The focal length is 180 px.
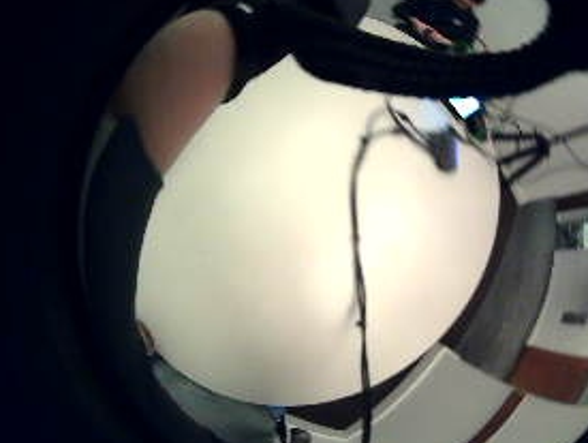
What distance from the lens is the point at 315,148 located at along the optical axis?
0.813 ft

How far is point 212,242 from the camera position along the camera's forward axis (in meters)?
0.25

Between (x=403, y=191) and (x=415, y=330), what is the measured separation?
236 millimetres

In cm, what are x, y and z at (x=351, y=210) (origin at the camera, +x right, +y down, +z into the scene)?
(7.7, -1.4, 22.6)

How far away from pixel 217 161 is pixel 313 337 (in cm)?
29.3

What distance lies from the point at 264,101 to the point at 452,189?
0.37m

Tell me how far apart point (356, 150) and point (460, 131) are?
0.952 feet

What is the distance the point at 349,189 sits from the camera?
0.773ft

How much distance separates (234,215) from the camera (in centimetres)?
24.7

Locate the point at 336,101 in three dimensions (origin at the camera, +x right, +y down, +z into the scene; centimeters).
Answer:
(5.7, -20.5, 24.9)

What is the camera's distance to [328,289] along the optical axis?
224 mm

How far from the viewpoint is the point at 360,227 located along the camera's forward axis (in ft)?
0.75

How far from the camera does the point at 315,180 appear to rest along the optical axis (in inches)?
9.51

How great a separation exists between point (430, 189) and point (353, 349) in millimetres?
293

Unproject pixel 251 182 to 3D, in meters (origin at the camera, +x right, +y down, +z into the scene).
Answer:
(-0.064, -0.054, 0.253)

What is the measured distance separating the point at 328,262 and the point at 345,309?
7.3cm

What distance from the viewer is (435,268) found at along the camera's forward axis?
207mm

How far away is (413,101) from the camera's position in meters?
0.25
